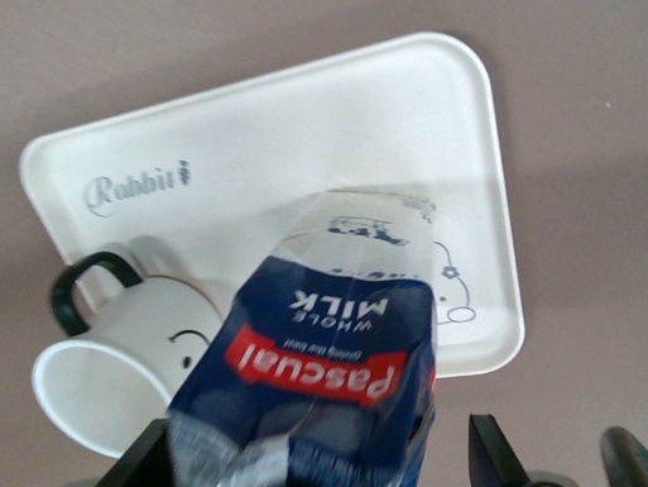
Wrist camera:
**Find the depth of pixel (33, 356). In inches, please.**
17.4in

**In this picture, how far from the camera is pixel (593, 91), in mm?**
248mm

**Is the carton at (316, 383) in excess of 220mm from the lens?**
No

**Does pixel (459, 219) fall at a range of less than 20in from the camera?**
Yes

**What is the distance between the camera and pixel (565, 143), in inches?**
10.3in

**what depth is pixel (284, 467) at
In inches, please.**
4.5in

